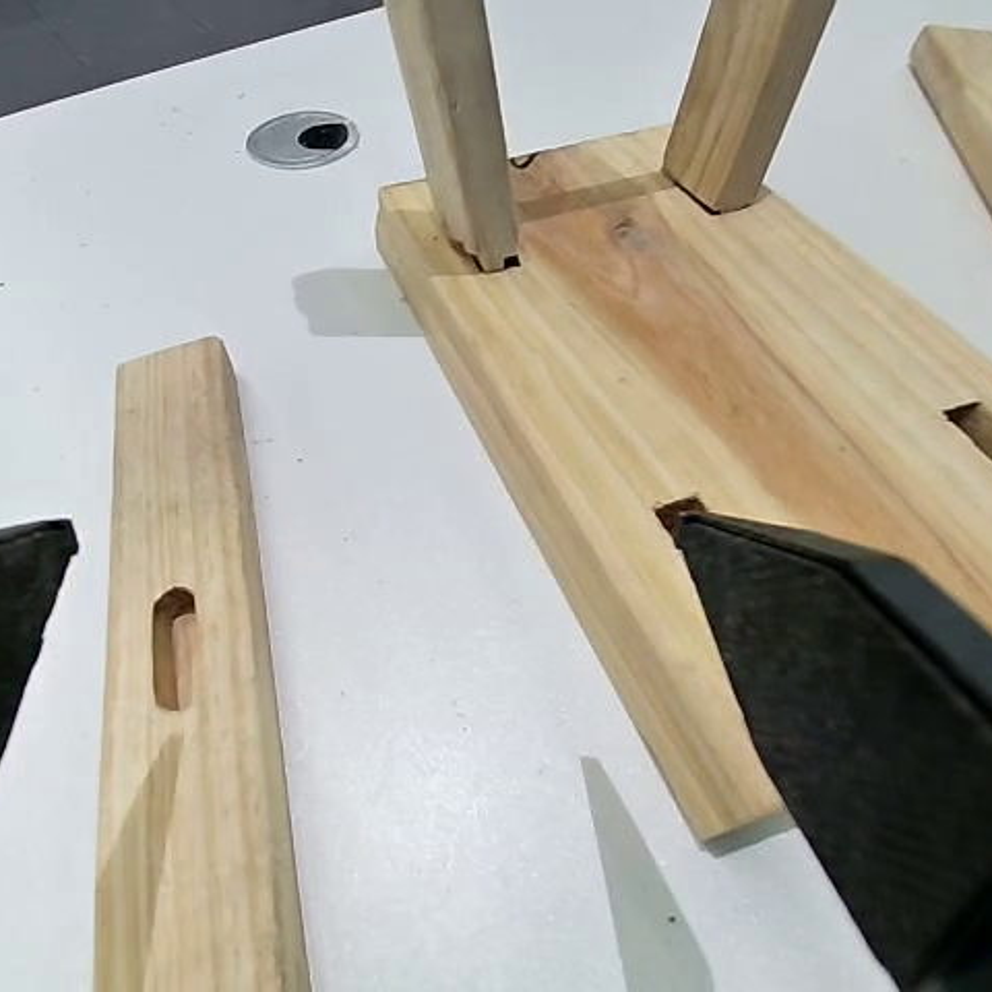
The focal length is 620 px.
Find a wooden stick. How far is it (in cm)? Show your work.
Position in the image: (757, 42)
Opposite edges: (690, 72), (788, 111)
Size in pixels = √((788 - 690)² + (111 - 72)²) = 105 px
Physical size ≈ 3.7 cm
Depth = focal length × physical size / size in pixels = 620 × 3.7 / 105 = 21.8 cm
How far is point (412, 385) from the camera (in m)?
0.23
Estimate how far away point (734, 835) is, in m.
0.13
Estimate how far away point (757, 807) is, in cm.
12.1
